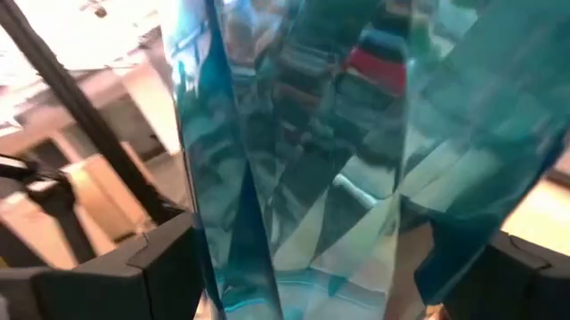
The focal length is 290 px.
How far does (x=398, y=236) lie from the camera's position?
0.073 meters

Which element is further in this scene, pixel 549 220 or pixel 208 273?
pixel 549 220

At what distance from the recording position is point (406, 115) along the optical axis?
0.062 metres

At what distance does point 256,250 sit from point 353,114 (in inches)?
1.71

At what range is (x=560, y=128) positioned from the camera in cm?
6.1

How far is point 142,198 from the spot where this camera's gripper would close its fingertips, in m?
0.601

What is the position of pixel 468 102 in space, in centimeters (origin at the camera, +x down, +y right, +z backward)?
(-1.3, 3.9, -6.2)

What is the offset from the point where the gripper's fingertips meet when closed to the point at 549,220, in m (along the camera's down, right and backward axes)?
(0.074, 0.408, -0.343)

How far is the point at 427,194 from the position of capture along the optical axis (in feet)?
0.226

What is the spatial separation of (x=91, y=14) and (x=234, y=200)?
4.492 metres

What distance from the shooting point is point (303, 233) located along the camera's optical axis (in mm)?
75

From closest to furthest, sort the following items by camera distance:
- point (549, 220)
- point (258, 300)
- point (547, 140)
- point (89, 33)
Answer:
1. point (547, 140)
2. point (258, 300)
3. point (549, 220)
4. point (89, 33)

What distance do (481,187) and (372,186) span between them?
0.026 m

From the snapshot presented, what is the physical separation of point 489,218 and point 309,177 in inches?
1.78

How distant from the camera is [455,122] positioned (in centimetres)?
6.3

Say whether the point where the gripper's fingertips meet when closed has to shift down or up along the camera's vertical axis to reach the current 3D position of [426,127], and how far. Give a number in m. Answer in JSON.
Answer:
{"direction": "up", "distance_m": 0.026}

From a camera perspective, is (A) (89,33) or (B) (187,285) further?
(A) (89,33)

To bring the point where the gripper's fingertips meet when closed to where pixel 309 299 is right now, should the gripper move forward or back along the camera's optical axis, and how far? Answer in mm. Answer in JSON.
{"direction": "back", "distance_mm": 28}

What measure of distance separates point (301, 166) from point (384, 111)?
2.3 cm

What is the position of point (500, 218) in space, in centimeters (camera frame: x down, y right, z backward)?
(1.4, 5.2, -6.9)

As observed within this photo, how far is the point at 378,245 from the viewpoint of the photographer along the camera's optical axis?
74 mm

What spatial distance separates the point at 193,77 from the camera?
0.208 ft

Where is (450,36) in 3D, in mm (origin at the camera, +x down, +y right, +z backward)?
(-25, 33, -57)

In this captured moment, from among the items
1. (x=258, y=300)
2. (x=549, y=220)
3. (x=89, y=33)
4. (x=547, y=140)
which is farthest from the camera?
(x=89, y=33)

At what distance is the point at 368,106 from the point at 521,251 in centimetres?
4.8

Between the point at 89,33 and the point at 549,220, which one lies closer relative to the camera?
the point at 549,220

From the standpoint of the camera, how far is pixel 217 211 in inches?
2.93
